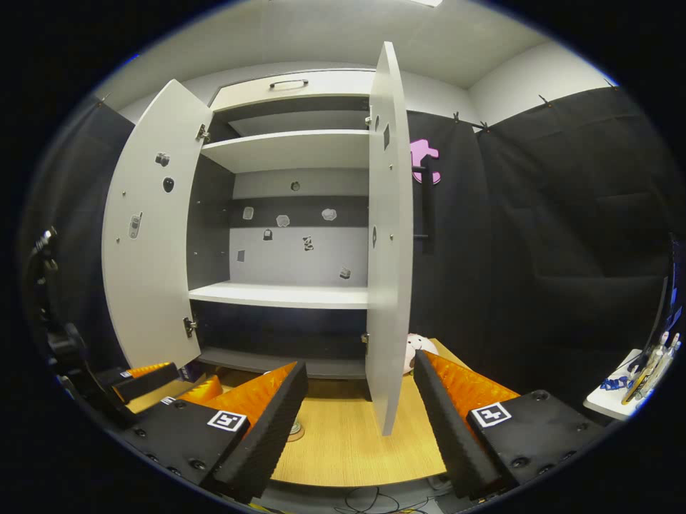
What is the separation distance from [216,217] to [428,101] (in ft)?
4.986

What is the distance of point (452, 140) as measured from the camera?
1070mm

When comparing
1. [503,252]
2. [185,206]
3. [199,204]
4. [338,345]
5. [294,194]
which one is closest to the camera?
[185,206]

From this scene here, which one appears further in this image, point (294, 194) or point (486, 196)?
point (486, 196)

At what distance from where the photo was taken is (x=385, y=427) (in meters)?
0.283

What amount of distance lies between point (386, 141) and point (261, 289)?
55.8 centimetres

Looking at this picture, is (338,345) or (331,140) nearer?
(331,140)

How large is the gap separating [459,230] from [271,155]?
953 mm

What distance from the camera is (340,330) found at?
863mm

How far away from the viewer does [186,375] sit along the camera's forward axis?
0.502 m

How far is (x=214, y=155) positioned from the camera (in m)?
0.559

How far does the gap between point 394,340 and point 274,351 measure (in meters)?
0.508

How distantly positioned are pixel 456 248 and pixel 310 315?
2.618 ft

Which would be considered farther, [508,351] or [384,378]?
[508,351]

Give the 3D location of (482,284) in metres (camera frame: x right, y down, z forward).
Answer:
(0.749, 0.164, 1.055)

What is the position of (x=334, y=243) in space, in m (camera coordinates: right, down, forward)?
(-0.032, -0.061, 0.872)

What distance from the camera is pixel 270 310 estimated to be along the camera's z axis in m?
0.845

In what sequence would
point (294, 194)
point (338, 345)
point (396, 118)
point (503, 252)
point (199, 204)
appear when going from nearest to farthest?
point (396, 118), point (199, 204), point (338, 345), point (294, 194), point (503, 252)

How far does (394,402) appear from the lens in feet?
0.900

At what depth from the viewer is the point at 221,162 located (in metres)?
0.631

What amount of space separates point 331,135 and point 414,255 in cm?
73.6

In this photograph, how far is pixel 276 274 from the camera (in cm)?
86.2

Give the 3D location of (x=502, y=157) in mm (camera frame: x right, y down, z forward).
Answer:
(896, -658, 948)
